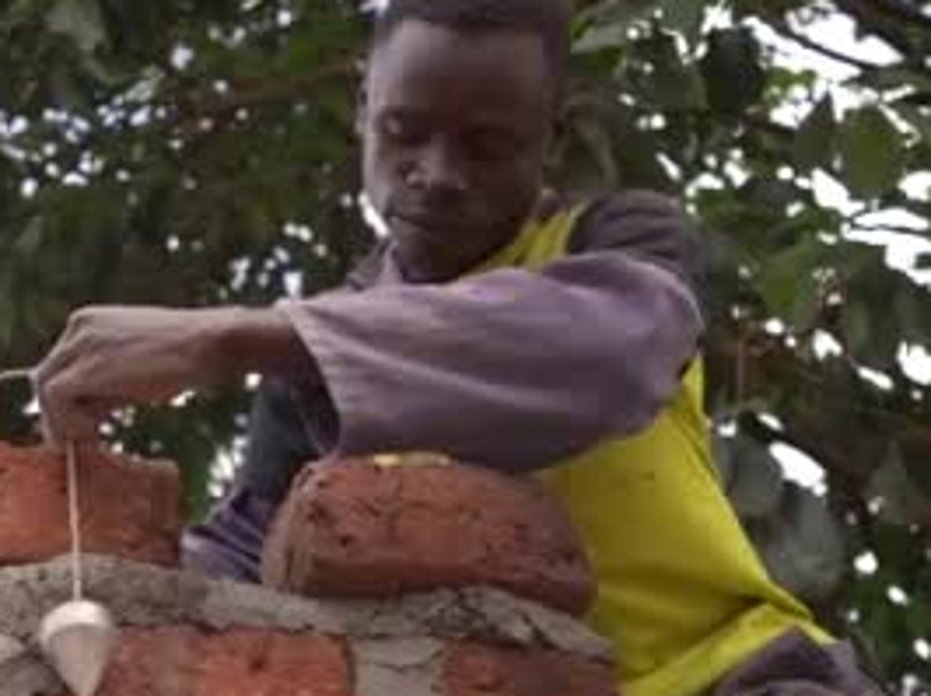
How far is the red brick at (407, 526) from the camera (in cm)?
196.1
